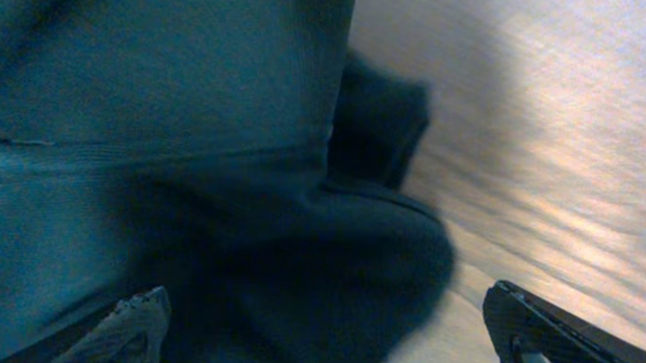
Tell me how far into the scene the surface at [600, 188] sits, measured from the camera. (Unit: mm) I'd say 152 mm.
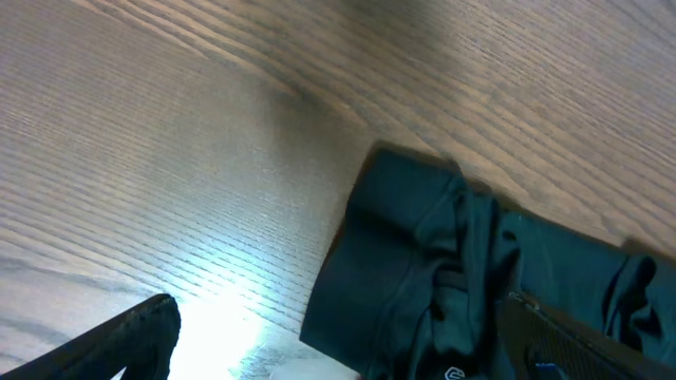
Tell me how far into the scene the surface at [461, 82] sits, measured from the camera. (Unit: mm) I'd say 295 mm.
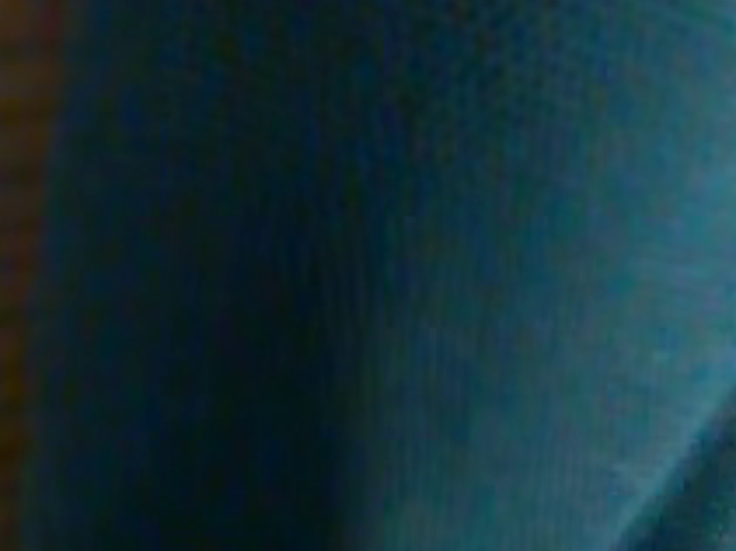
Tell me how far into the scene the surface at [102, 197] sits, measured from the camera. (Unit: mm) I'd say 88 mm.
